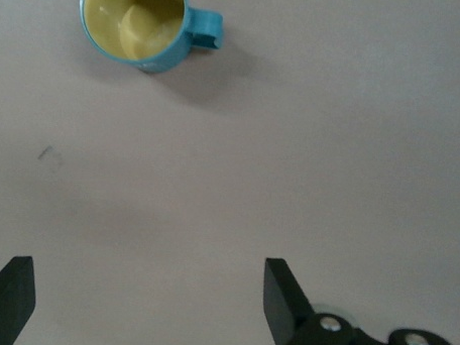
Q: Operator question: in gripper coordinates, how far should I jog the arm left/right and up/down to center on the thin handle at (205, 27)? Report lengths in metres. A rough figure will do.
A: Right by 0.03 metres and up by 0.13 metres
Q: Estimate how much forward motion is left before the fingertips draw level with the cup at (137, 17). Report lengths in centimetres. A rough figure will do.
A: 24 centimetres
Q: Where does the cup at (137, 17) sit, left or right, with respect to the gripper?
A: Left
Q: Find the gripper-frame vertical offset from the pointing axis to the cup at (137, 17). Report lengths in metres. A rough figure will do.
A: Up by 0.16 metres
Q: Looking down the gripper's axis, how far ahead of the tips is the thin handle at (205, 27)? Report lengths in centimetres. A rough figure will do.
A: 15 centimetres
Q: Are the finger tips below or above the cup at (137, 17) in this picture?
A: Below
